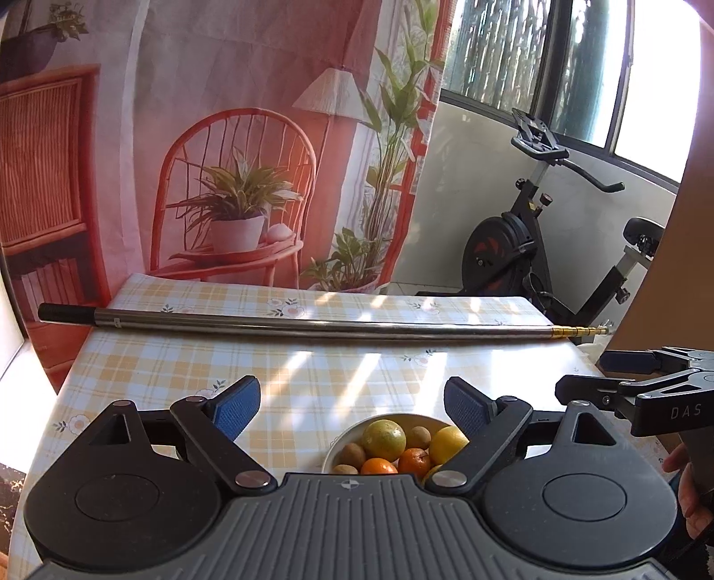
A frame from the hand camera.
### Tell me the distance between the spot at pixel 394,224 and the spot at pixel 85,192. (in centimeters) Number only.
97.3

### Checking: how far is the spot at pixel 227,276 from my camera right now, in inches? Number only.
30.5

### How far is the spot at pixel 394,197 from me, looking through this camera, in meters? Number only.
1.097

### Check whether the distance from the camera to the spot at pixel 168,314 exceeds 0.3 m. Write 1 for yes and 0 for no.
1

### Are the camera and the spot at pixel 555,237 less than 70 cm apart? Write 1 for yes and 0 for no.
0

